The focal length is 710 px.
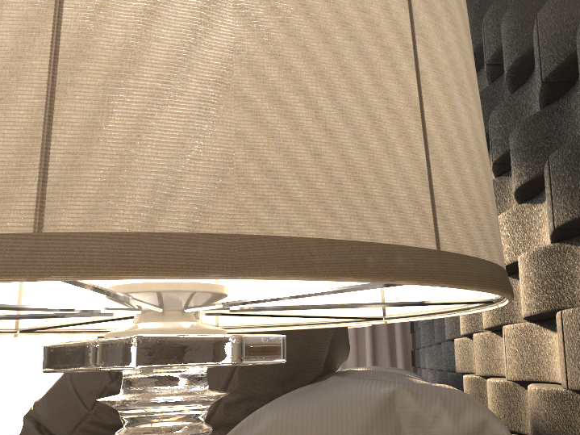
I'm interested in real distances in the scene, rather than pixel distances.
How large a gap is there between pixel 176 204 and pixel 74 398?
1.57 metres

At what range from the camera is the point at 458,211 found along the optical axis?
1.18 feet

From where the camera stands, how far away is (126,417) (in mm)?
470

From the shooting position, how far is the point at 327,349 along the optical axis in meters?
1.68

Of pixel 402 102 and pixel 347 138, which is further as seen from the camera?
pixel 402 102

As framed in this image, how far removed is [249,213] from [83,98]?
8 centimetres

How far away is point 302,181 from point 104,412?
1535 mm

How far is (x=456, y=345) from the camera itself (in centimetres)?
198

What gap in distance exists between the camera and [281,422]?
45.7 inches

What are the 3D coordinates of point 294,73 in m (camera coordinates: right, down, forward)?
(0.00, -0.06, 0.32)

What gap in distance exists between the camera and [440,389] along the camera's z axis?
1203 millimetres

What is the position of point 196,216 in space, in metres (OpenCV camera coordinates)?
(-0.04, 0.00, 0.29)

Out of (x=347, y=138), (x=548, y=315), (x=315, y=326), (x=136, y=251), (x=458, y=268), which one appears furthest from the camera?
(x=548, y=315)

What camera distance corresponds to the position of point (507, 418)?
130 cm

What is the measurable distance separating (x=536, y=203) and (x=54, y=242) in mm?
949

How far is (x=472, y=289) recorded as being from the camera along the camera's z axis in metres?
0.35

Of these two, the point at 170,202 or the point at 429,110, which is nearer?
the point at 170,202

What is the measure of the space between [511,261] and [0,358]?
3847 mm

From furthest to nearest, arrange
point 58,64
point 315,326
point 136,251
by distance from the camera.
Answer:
point 315,326
point 58,64
point 136,251

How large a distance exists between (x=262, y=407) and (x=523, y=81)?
704mm

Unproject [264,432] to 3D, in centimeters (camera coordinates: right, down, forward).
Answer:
(-4, 34, 115)

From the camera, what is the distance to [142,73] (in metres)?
0.30

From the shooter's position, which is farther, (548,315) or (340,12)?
(548,315)
